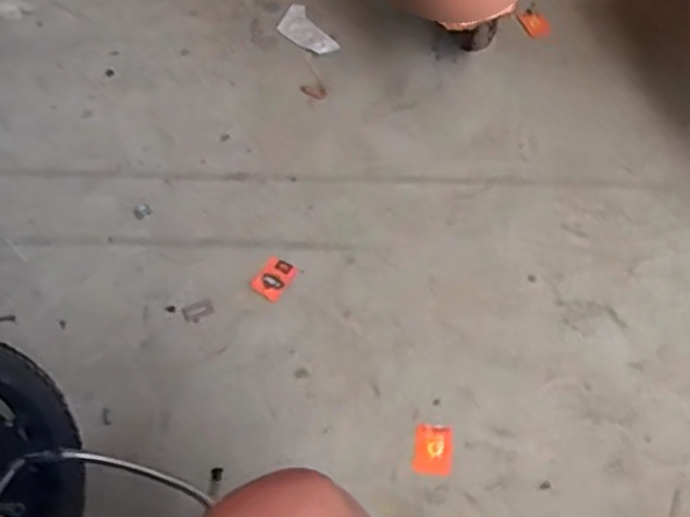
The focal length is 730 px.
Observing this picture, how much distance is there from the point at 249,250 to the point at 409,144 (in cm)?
34.1

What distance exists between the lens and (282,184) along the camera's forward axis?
122.0 centimetres

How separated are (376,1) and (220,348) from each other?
0.722 m

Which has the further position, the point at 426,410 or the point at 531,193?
the point at 531,193

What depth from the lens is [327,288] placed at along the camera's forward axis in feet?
3.684

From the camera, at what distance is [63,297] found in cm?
111.6

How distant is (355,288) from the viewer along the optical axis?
1124 mm

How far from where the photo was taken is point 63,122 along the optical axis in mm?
1233

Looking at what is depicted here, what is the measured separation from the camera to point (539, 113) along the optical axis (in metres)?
1.316

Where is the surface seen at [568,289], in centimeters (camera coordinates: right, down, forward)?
(35.0, 4.8, 112.1)

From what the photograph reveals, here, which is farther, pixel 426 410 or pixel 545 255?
pixel 545 255

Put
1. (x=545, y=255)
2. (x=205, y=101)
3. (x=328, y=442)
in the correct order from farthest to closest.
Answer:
1. (x=205, y=101)
2. (x=545, y=255)
3. (x=328, y=442)

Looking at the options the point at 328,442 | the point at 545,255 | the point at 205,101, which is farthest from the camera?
the point at 205,101

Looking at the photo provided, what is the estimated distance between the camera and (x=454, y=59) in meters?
1.345

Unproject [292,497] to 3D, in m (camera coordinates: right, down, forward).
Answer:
(-0.032, 0.148, 0.453)

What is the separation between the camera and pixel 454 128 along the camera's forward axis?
4.228 feet

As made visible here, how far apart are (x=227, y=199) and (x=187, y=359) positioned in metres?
0.279

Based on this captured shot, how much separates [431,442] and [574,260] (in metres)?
0.381

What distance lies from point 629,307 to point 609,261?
0.278 feet

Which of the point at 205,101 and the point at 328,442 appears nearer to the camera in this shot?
the point at 328,442

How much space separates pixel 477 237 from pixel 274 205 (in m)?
0.335

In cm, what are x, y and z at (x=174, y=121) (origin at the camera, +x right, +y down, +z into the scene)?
(-28.8, -23.3, 124.8)

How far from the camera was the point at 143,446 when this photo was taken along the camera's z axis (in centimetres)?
100.3
